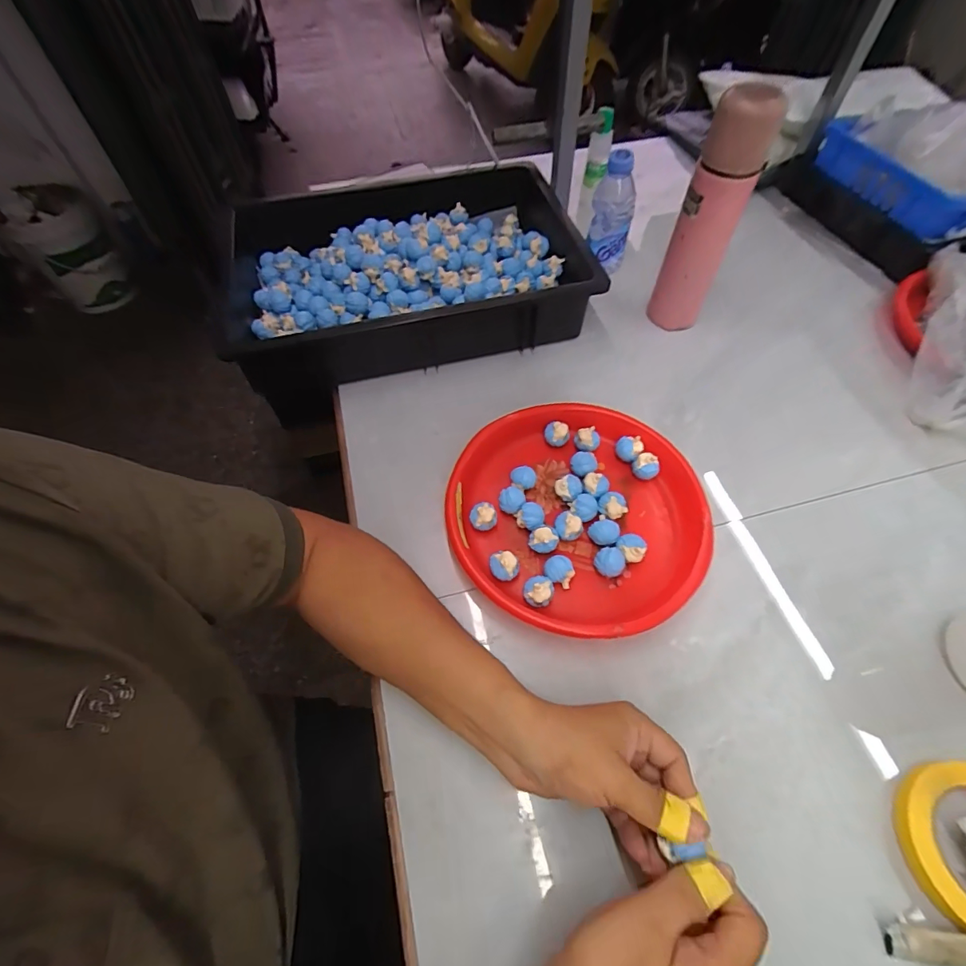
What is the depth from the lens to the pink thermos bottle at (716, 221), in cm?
55.1
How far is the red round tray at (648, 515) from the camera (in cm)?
48.2
